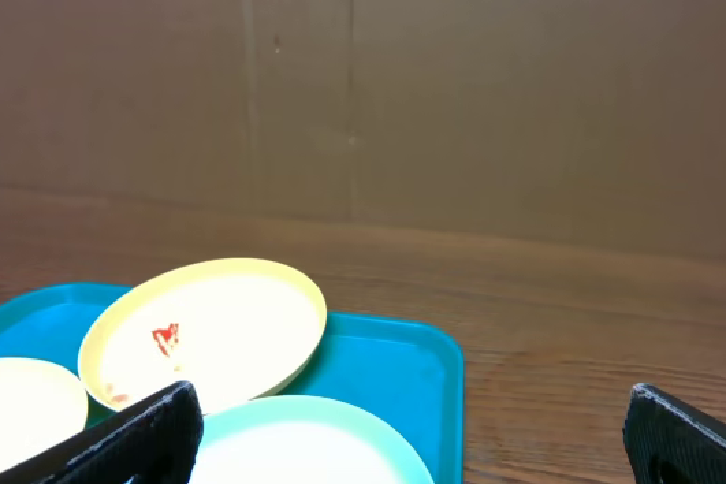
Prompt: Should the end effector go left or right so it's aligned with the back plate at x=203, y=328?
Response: Left

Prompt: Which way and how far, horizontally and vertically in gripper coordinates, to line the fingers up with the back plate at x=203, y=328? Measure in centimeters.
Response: Left 18.4 cm, then down 15.7 cm

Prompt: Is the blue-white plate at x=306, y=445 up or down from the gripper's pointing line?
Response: Down

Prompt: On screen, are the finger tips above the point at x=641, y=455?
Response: Yes

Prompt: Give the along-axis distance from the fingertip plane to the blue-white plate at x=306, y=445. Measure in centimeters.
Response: 13.2 cm

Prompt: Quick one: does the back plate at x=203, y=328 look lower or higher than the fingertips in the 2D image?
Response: Higher

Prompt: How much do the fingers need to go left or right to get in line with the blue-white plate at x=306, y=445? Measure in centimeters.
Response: Left 6.7 cm

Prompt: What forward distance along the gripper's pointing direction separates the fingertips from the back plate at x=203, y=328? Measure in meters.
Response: 0.249 m

